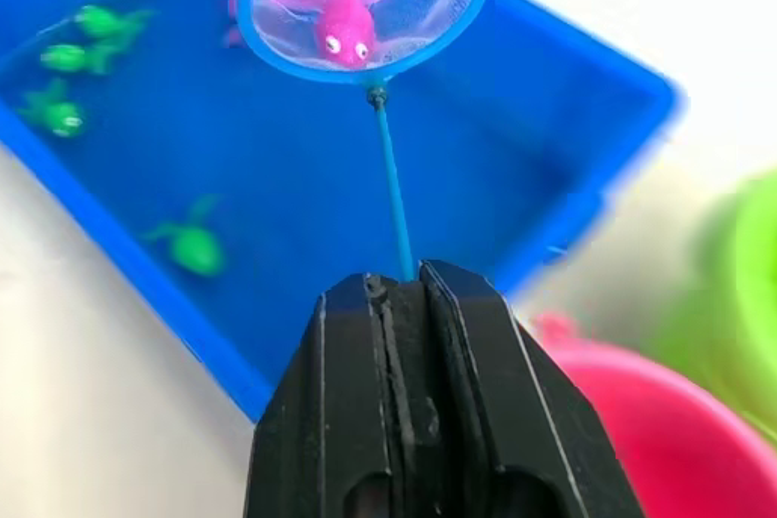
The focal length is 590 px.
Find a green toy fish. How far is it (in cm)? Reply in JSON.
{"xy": [64, 58], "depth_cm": 31.3}
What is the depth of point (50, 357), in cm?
27.0
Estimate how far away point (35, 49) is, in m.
0.320
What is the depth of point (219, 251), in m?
0.269
